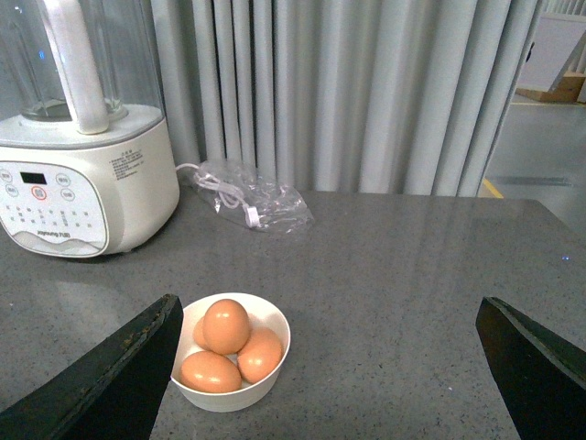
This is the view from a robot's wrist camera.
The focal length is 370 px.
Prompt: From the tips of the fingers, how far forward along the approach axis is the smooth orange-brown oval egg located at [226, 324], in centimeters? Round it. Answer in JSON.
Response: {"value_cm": 15}

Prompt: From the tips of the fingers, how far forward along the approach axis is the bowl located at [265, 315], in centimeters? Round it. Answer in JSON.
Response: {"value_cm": 21}

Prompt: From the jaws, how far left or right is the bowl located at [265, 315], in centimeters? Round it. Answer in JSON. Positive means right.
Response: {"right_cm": -4}

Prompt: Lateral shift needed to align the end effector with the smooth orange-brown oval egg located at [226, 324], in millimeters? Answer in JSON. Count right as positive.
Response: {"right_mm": -67}

